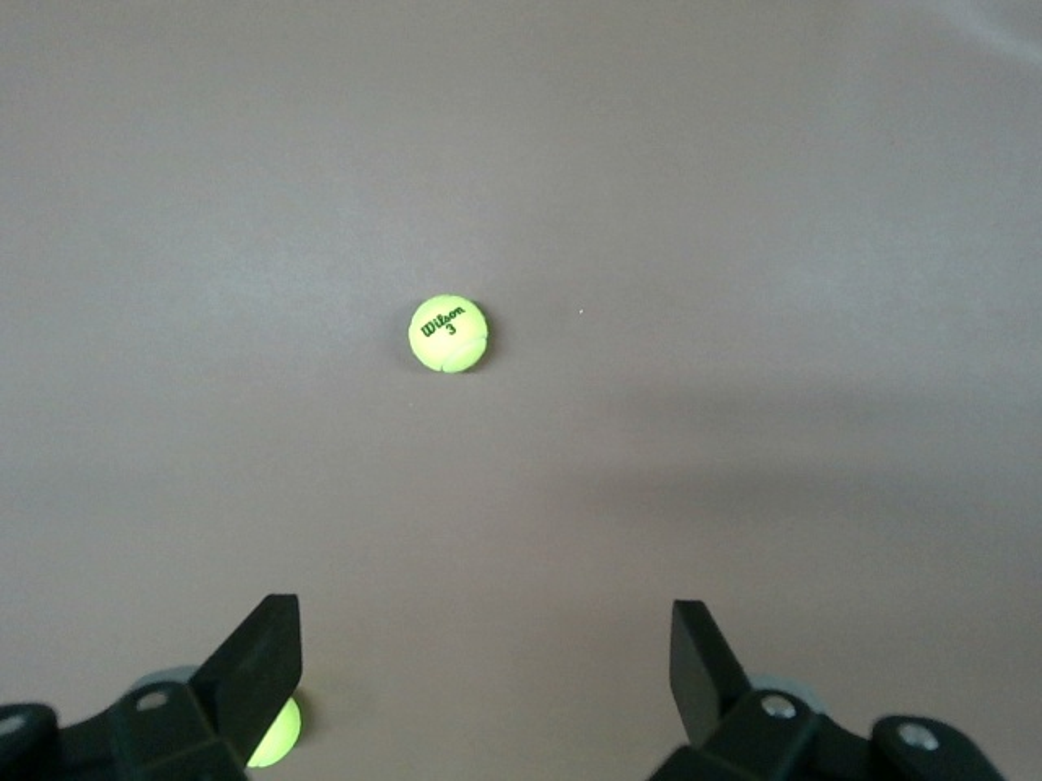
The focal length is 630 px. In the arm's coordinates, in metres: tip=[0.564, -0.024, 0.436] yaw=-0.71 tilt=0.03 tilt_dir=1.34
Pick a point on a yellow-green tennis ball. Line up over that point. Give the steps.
Yellow-green tennis ball: at (448, 334)
Going straight down, the gripper lands at: (522, 434)
Error right in the image ~ -0.059 m
Error up in the image ~ 0.095 m
Image right, in the arm's axes = (cos(yaw), sin(yaw)) = (cos(-0.71), sin(-0.71)) = (0.758, -0.652)
Image up, in the arm's axes = (-sin(yaw), cos(yaw)) = (0.652, 0.758)
Move = error right * image right + error up * image up = -0.059 * (0.758, -0.652) + 0.095 * (0.652, 0.758) = (0.017, 0.110) m
Goal = tip + move = (0.564, -0.024) + (0.017, 0.110) = (0.581, 0.086) m
Distance to move = sqrt(0.017**2 + 0.110**2) = 0.111 m
Lined up before the move (within 0.02 m)? 0.111 >= 0.02, so no
